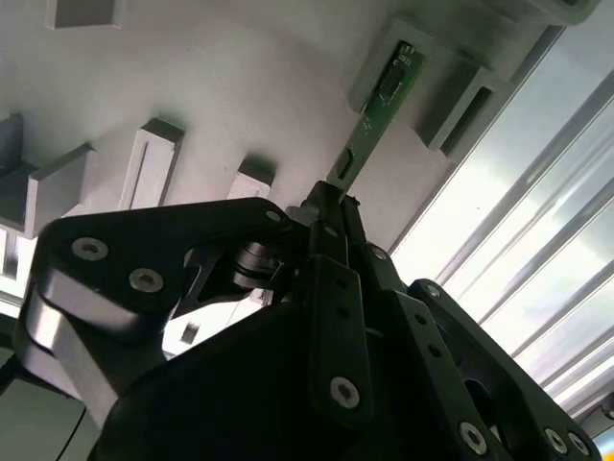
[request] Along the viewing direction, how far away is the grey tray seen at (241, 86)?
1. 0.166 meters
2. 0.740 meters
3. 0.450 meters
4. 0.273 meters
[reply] 1. 0.166 meters
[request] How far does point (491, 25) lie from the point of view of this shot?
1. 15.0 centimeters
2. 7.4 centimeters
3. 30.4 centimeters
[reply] 1. 15.0 centimeters
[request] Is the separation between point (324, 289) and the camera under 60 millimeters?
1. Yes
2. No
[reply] 2. No
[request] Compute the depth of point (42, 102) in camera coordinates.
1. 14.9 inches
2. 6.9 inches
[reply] 2. 6.9 inches
